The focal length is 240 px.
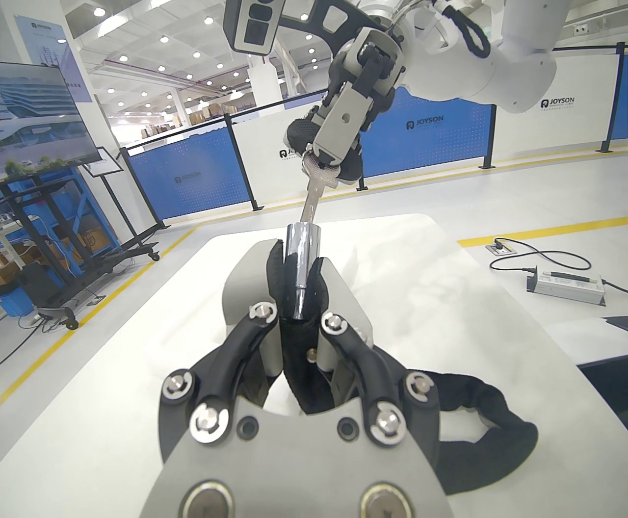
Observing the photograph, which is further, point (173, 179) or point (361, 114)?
point (173, 179)

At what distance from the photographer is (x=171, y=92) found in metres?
4.784

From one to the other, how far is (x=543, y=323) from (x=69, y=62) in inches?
181.21

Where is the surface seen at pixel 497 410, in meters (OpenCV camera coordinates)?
(0.161, 0.120, 0.179)

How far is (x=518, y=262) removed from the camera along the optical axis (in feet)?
4.072

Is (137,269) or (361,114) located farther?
(137,269)

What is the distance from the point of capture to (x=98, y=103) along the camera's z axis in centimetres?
282.2

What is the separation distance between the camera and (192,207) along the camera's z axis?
136.71 inches

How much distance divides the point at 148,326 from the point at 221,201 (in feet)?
10.736

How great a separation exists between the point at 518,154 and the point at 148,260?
4.388m

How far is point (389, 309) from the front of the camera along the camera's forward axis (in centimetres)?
32.3

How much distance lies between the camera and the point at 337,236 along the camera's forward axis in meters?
0.553

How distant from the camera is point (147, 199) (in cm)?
343.9

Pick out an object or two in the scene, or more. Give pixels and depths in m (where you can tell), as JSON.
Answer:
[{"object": "grey power brick", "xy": [564, 284]}, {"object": "lock", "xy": [302, 241], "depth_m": 0.123}, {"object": "key", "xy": [312, 201], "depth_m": 0.146}]

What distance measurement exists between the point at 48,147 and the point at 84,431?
8.582 ft

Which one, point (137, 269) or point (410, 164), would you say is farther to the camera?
point (410, 164)

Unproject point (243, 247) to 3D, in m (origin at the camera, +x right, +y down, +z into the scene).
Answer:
(-0.142, -0.039, 0.591)

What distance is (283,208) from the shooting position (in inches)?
122.58
